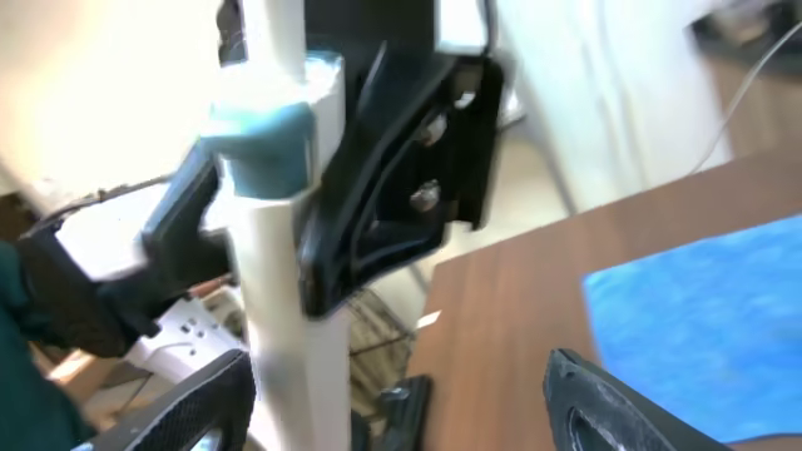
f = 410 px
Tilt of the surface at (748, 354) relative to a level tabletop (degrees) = 0
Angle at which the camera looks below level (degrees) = 19
